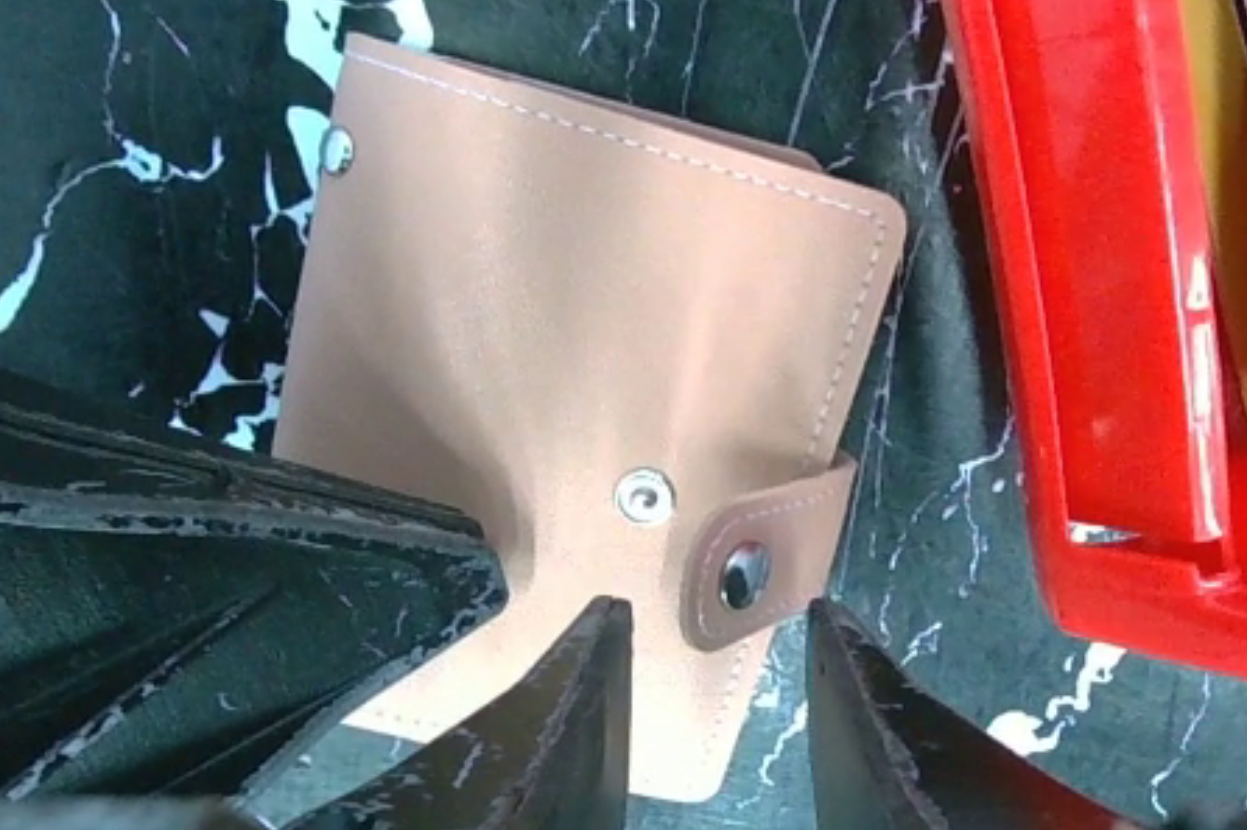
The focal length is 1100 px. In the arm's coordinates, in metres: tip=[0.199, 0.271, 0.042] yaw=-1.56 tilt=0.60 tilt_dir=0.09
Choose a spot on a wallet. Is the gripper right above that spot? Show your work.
Wallet: pixel (585, 314)
Going straight down, the gripper lands at: (722, 635)
Gap right in the image ≈ -0.019 m
Gap up in the image ≈ 0.041 m
Image right, in the arm's axes = (cos(yaw), sin(yaw)) = (cos(-1.56), sin(-1.56)) = (0.011, -1.000)
Image up, in the arm's axes = (-sin(yaw), cos(yaw)) = (1.000, 0.011)
Move = gap right × image right + gap up × image up = -0.019 × (0.011, -1.000) + 0.041 × (1.000, 0.011) = (0.041, 0.019) m
New position = tip + move = (0.199, 0.271) + (0.041, 0.019) = (0.240, 0.290) m
Distance to move = √(0.041² + 0.019²) = 0.045 m
Lined up (within 0.02 m)? 0.045 ≥ 0.02, so no
